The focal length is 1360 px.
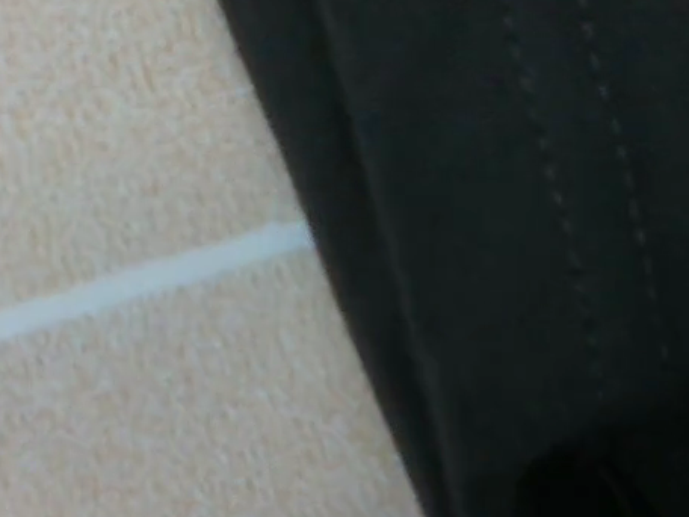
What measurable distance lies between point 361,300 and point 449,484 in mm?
19

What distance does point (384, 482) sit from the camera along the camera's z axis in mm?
122

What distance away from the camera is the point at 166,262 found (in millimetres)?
114

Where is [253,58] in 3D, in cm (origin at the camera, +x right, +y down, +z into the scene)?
(-0.7, -1.6, 10.9)

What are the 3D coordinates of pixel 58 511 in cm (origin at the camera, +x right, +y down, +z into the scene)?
(-2.5, 2.2, 11.8)

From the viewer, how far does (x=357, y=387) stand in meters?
0.119

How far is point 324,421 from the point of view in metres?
0.120

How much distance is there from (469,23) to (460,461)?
0.037m

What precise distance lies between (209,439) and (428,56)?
38 mm

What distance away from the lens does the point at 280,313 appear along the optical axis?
0.116 m

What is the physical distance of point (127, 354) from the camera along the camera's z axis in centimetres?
11.5

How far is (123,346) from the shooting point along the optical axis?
4.53 inches

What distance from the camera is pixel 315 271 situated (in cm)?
11.6

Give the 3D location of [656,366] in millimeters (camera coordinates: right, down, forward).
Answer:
(27, 9, 118)

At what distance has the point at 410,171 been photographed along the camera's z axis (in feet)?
0.368
